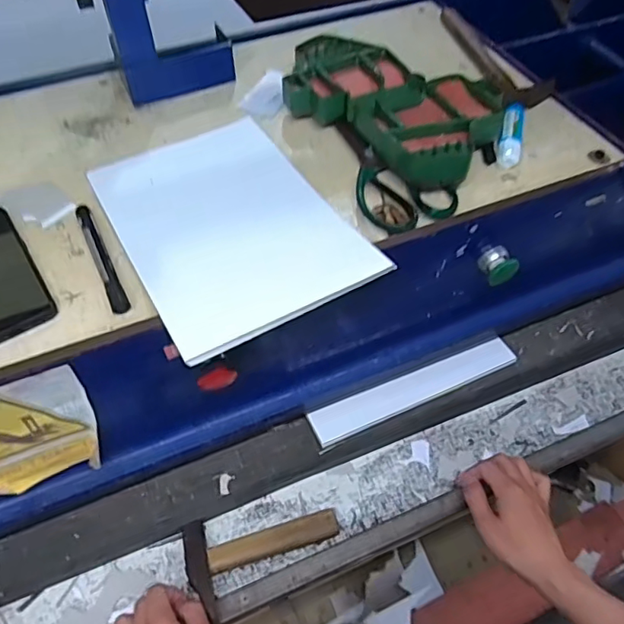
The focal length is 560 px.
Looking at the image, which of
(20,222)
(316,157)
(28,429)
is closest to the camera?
(28,429)

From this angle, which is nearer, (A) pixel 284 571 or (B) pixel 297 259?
(B) pixel 297 259

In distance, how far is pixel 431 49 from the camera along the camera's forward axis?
0.749m

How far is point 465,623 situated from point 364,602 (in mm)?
263

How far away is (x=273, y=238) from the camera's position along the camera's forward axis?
1.773 ft

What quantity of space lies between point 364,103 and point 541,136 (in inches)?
8.08

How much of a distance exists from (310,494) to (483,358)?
293 mm

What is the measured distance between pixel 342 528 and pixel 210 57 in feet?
1.906

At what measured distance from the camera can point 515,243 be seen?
62.2 centimetres

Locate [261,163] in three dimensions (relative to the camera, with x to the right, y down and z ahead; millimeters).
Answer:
(-55, -161, 601)

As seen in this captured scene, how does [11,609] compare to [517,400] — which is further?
[517,400]

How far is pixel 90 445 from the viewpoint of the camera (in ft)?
1.848

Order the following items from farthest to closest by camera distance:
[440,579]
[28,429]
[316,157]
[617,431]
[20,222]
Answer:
[440,579] > [617,431] > [316,157] > [20,222] > [28,429]

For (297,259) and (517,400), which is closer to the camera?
(297,259)

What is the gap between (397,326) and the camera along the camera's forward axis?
0.648 m

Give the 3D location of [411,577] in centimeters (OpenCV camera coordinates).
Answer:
(27.0, 72.3, 151.0)

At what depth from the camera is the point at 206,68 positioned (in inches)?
26.63

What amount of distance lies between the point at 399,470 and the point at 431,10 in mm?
647

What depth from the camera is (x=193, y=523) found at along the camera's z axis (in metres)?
0.621

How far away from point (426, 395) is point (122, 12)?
1.877 feet

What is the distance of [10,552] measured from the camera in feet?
1.978

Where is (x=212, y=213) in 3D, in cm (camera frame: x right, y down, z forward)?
(-10.0, -9.9, 55.8)

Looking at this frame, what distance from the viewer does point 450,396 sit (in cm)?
71.2
